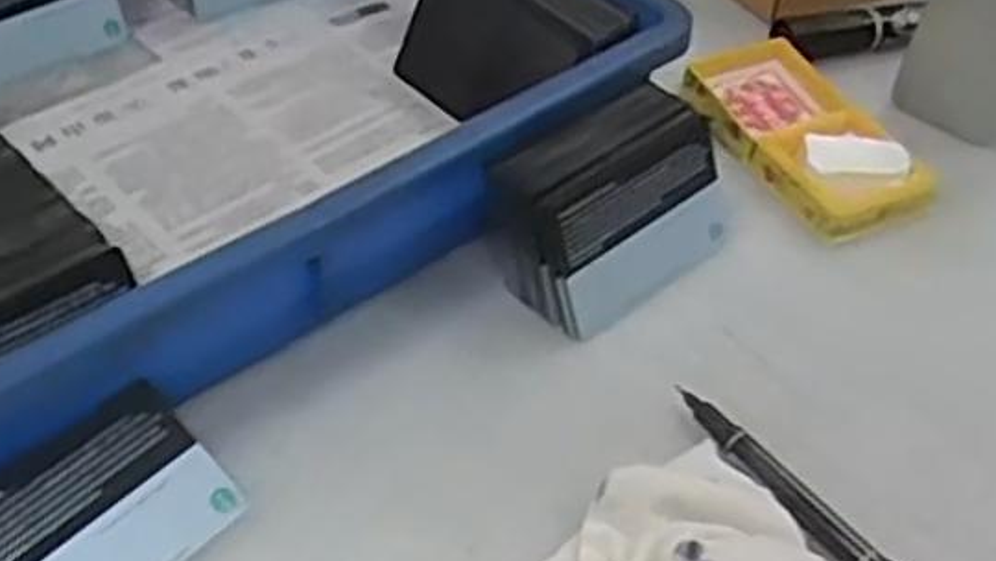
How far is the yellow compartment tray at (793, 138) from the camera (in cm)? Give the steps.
Endpoints: (708, 56), (891, 220)
Actual size ≈ 10.6 cm
Apparent size = sqrt((891 - 708)^2 + (220 - 56)^2) = 246 px
Focal length ≈ 1180 px
Distance = focal length * actual size / apparent size = 1180 * 10.6 / 246 = 50.8 cm
